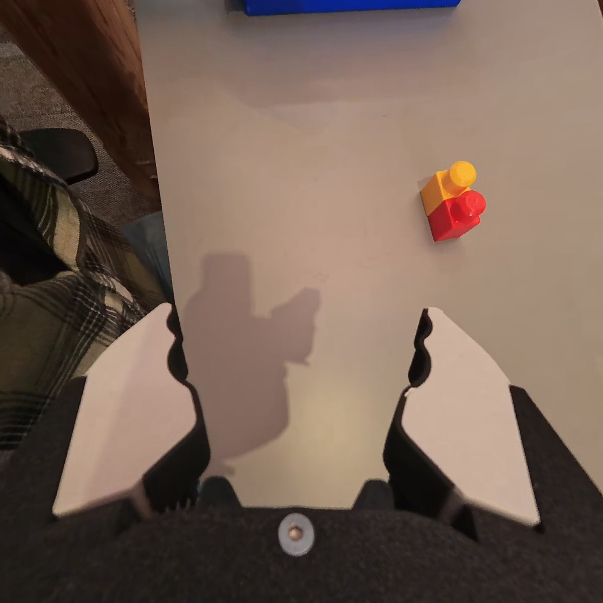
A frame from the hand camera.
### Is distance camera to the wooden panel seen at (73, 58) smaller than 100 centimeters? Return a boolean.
True

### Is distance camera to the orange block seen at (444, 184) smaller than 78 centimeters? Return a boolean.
True

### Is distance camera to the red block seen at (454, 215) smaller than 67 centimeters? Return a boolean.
True

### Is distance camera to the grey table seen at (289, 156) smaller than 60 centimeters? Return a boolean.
True

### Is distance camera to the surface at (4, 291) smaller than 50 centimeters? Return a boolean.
True

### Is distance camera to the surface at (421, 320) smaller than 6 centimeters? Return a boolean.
False

